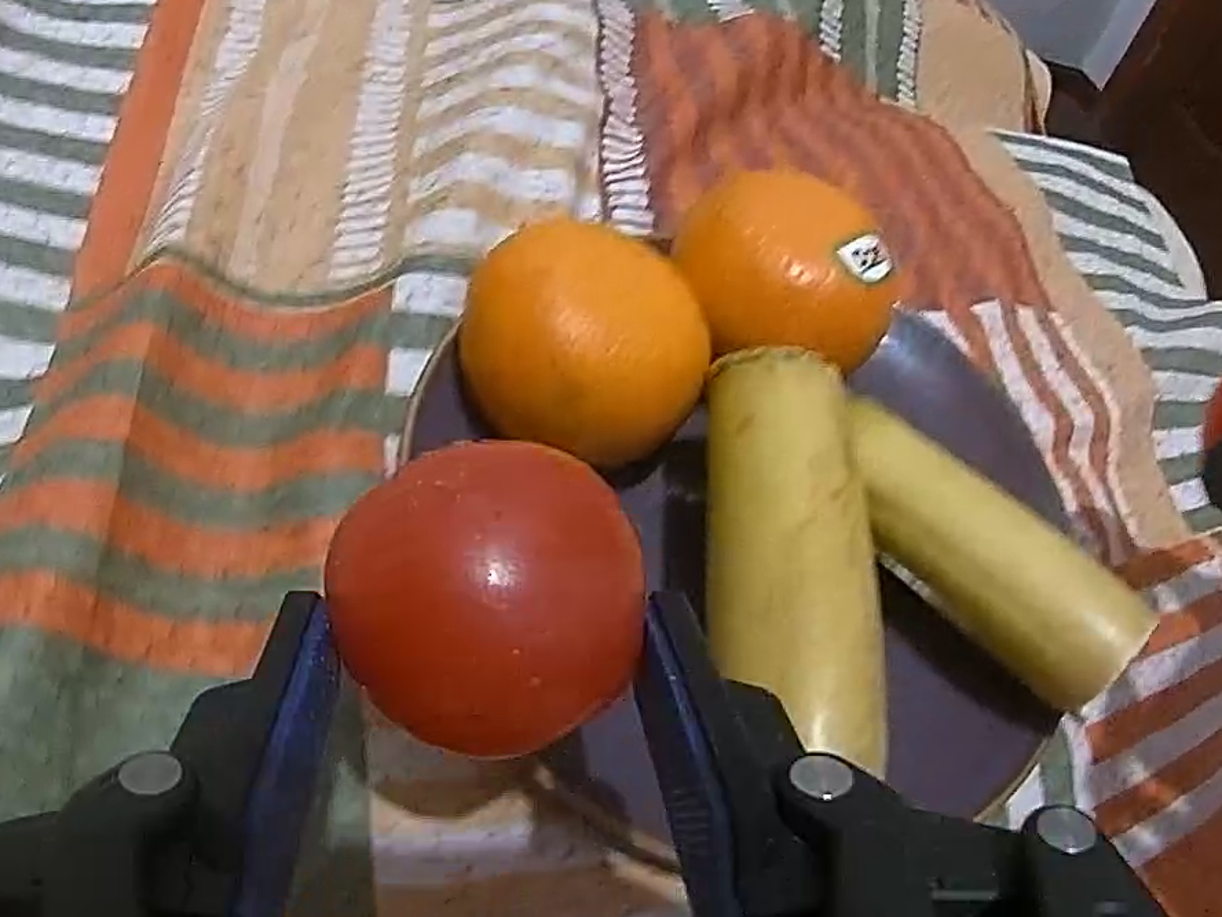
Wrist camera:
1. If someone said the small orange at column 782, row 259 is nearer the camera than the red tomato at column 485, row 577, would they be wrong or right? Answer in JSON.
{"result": "wrong"}
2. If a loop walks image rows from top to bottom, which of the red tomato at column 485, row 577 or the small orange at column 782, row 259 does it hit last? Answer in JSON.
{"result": "the red tomato"}
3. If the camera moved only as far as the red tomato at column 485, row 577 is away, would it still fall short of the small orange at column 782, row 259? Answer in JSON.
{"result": "yes"}
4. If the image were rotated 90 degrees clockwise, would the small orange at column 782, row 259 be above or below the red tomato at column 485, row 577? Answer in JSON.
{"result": "below"}
